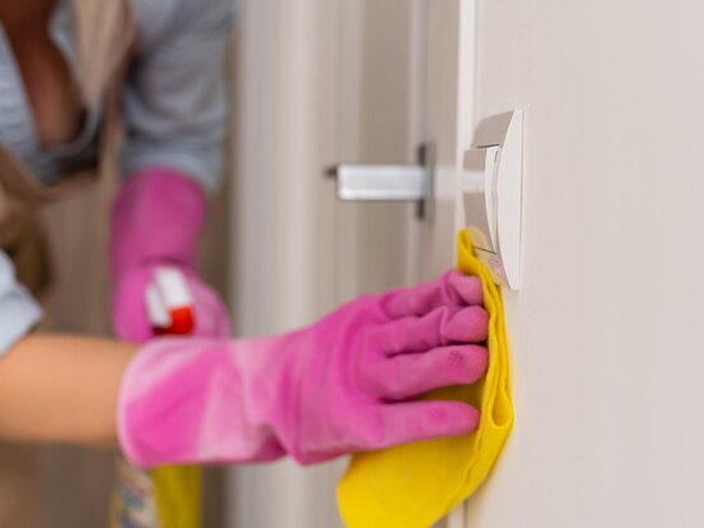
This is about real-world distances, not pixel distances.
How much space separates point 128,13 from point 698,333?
71 cm

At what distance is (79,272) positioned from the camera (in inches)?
56.1

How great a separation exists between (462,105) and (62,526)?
116 centimetres

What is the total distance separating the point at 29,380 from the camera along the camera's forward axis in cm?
63

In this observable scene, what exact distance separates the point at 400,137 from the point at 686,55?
42 centimetres

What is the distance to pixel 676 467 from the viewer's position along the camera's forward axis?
0.83 ft

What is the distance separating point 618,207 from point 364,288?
435 mm

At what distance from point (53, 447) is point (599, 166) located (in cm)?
125

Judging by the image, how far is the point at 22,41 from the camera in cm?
92

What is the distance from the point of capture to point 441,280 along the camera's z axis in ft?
1.50

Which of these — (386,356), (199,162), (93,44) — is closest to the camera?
(386,356)

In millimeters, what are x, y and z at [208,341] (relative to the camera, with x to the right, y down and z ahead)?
(-93, 50, 634)

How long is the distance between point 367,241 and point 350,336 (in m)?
0.22

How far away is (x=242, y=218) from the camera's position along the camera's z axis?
3.39 ft

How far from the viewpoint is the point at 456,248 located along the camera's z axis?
47 cm

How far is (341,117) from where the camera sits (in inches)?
28.9

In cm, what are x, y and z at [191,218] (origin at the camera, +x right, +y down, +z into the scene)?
(-17, -5, 102)

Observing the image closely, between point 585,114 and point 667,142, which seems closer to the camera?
point 667,142

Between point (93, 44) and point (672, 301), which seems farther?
point (93, 44)

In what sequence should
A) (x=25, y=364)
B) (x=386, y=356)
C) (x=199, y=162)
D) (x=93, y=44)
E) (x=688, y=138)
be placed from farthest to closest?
1. (x=199, y=162)
2. (x=93, y=44)
3. (x=25, y=364)
4. (x=386, y=356)
5. (x=688, y=138)

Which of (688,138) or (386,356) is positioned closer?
(688,138)

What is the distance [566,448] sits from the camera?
0.33 meters

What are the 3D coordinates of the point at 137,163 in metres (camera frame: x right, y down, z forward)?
(-0.23, -0.11, 1.05)
